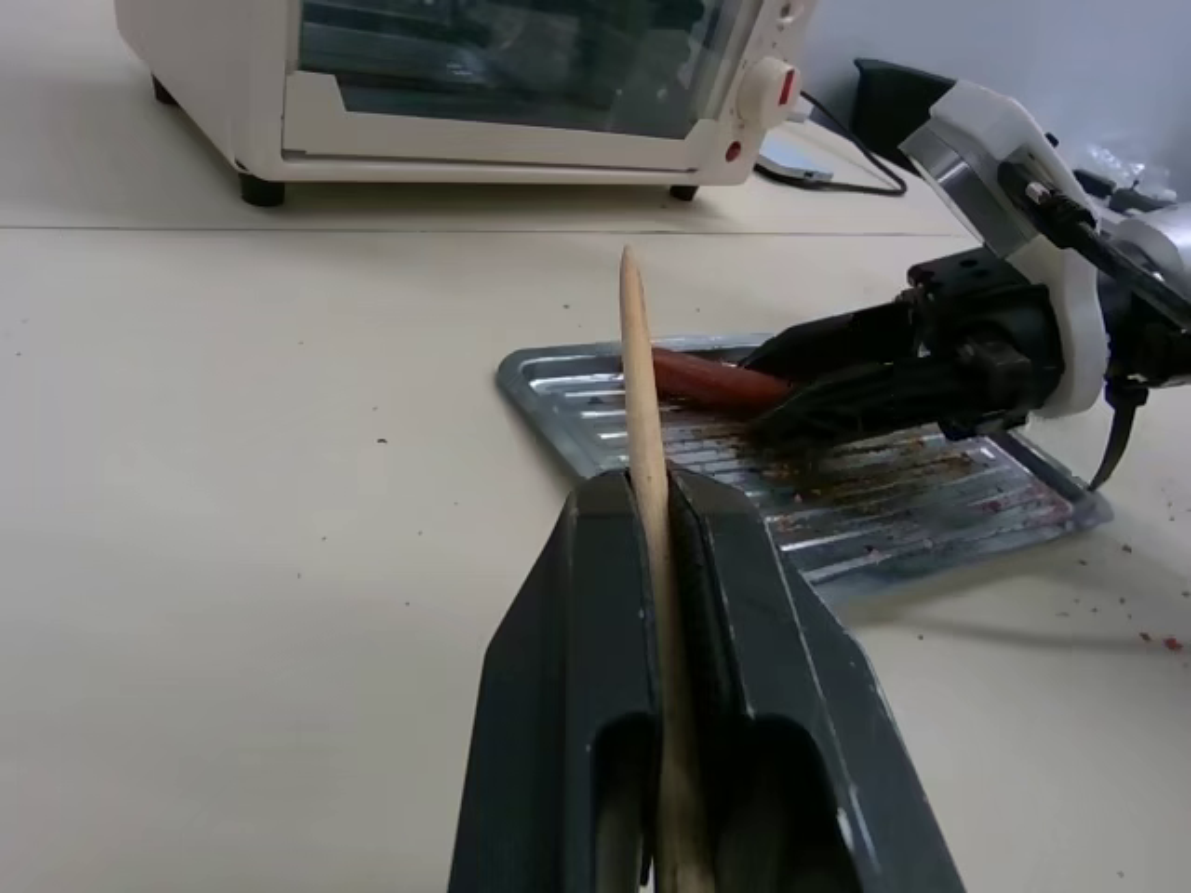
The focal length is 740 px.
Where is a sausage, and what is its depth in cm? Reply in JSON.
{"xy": [704, 382], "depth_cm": 27.9}
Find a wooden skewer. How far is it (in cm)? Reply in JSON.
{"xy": [683, 860], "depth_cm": 6.5}
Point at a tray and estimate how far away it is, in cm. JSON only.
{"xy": [875, 516], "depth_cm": 25.8}
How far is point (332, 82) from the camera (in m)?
0.30
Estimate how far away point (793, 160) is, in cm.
63.3
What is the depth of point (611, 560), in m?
0.07
